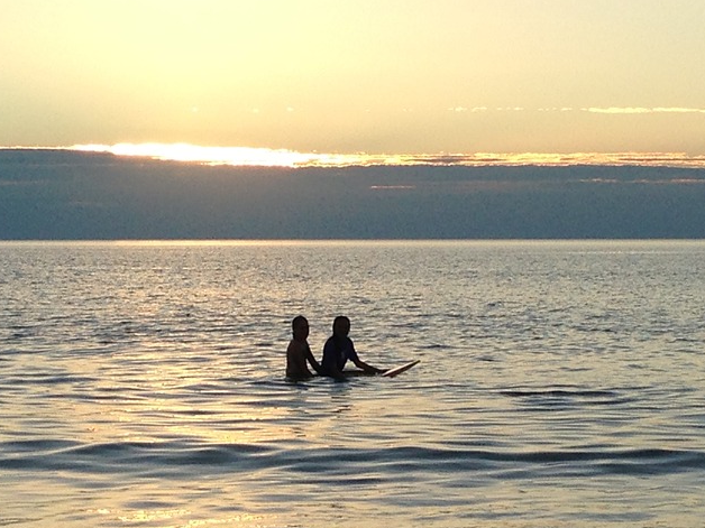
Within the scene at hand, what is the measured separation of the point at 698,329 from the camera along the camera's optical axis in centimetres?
4946

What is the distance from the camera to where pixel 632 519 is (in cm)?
1470

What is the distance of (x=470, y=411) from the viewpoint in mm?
24533

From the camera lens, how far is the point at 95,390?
93.5ft

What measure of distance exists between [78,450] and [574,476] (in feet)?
24.3

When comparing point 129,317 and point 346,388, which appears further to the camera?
point 129,317

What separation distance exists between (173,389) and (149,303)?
155 ft

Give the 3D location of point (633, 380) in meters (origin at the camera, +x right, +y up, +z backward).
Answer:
(6.45, -2.68, -30.60)

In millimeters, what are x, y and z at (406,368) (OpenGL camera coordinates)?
(1266, -2430, -30904)

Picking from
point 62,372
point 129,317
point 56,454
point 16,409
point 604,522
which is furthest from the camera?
point 129,317

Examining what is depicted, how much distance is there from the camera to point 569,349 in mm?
40421

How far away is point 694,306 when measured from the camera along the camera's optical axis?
66834mm

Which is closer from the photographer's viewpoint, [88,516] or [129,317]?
[88,516]

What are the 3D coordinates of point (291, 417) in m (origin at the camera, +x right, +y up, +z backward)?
(-1.09, -2.74, -23.59)

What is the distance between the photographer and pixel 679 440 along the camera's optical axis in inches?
817

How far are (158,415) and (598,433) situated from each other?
786 cm

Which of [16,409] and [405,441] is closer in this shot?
[405,441]

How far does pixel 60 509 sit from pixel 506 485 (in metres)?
5.56

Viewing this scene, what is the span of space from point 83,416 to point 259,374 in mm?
8431

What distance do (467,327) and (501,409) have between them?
1025 inches

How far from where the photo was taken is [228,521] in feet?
47.7

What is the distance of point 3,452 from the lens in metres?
19.5

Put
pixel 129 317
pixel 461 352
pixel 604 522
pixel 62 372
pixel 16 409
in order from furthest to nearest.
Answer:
pixel 129 317 → pixel 461 352 → pixel 62 372 → pixel 16 409 → pixel 604 522
